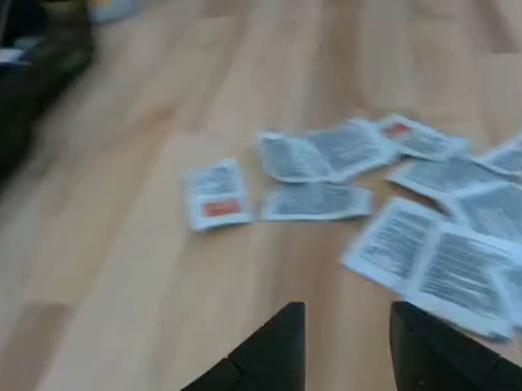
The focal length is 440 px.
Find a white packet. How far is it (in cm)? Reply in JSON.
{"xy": [218, 205], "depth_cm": 25.6}
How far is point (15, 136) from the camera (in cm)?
29.3
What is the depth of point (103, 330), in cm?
20.9
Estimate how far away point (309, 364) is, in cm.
18.8
